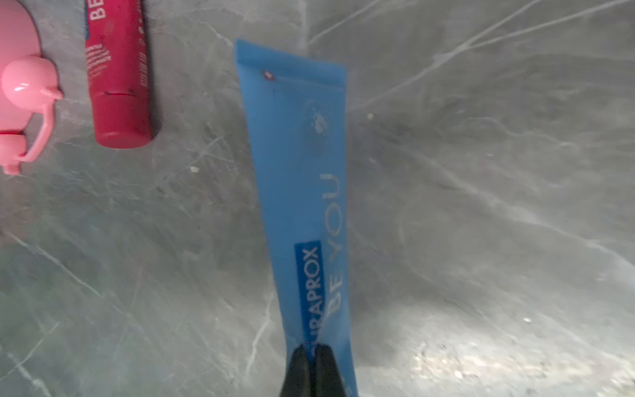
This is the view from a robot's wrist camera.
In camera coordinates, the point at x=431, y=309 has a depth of 14.1 cm.
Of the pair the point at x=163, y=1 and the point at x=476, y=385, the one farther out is the point at x=163, y=1.
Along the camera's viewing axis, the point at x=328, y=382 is 7.9 cm out.
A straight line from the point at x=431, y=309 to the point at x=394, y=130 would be 7.7 cm long.
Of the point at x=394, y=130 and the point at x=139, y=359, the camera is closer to the point at x=394, y=130.
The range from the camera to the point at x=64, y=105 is 22.7 cm.
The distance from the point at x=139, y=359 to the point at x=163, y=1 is 21.6 cm.
